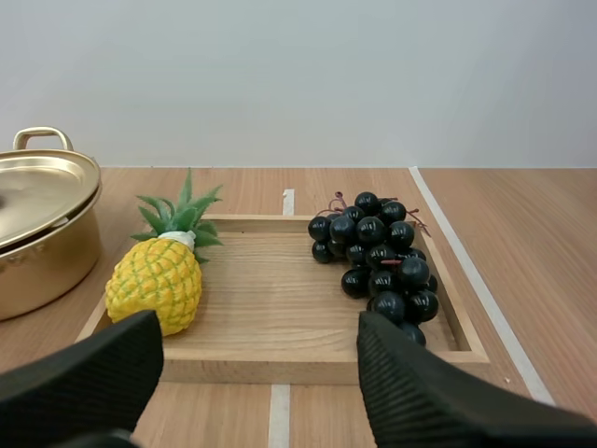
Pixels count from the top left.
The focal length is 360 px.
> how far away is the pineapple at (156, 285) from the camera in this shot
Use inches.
~8.8 in.
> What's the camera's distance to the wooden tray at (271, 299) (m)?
~0.285 m.
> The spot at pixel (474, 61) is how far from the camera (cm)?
~41.5 cm.
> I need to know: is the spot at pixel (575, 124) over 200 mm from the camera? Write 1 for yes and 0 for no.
1
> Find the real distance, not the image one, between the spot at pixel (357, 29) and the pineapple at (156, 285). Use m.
~0.343 m.
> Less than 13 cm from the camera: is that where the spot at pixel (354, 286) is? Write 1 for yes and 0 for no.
0
